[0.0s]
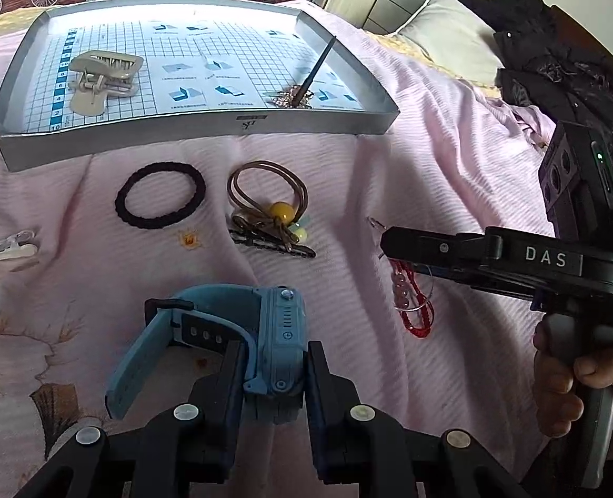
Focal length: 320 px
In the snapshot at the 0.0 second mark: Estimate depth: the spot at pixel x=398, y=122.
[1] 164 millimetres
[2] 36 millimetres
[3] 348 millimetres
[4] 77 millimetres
[3] 348 millimetres

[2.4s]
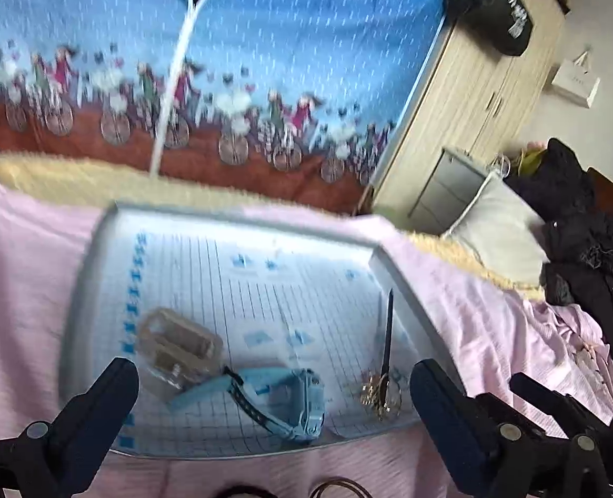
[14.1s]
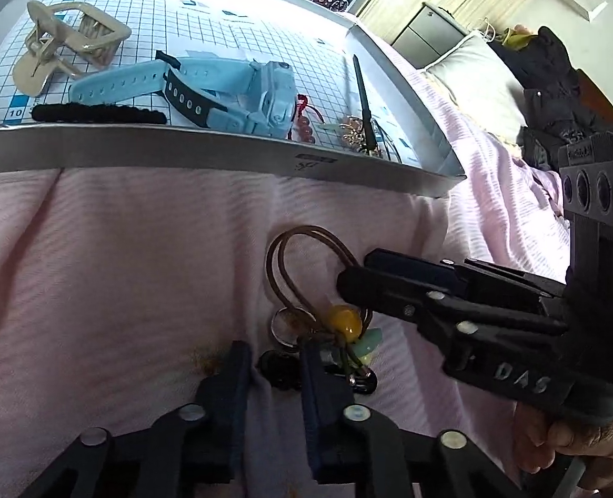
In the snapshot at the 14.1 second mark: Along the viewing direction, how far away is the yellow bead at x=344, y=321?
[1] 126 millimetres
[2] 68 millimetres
[1] 126 millimetres

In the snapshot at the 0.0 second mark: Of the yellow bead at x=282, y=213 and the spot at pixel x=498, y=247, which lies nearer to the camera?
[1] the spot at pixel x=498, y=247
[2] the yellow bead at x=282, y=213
[1] the spot at pixel x=498, y=247

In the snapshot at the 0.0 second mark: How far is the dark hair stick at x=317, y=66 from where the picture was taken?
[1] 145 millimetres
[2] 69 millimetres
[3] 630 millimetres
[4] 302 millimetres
[4] 302 millimetres

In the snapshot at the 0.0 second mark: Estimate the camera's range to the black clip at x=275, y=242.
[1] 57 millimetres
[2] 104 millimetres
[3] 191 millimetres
[3] 191 millimetres

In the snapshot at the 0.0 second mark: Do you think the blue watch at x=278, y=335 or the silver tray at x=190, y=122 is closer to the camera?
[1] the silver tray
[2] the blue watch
[2] the blue watch

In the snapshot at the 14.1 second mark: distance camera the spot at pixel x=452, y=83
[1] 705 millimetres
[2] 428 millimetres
[1] 705 millimetres

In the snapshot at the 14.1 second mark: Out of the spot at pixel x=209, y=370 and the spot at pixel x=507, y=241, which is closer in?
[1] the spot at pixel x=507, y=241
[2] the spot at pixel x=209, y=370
[2] the spot at pixel x=209, y=370

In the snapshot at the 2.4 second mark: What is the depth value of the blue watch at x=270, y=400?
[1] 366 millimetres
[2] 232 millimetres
[2] 232 millimetres

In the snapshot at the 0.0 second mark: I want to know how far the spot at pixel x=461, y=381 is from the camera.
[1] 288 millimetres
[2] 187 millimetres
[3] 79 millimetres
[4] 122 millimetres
[2] 187 millimetres

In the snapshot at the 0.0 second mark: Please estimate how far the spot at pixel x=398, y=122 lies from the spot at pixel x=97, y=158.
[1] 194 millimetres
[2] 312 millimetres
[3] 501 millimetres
[2] 312 millimetres

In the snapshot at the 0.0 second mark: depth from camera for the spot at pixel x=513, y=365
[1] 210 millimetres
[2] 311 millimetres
[1] 210 millimetres

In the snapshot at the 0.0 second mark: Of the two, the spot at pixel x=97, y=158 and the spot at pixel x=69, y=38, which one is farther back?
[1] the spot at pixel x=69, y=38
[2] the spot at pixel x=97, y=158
[1] the spot at pixel x=69, y=38

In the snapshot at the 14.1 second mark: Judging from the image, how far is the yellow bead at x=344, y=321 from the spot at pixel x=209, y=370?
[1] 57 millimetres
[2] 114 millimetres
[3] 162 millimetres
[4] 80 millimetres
[1] 57 millimetres

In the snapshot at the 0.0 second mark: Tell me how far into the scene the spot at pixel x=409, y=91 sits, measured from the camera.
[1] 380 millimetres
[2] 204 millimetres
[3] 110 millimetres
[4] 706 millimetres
[1] 380 millimetres

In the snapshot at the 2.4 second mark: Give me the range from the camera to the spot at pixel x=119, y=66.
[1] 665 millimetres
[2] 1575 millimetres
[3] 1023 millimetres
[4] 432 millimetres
[1] 665 millimetres

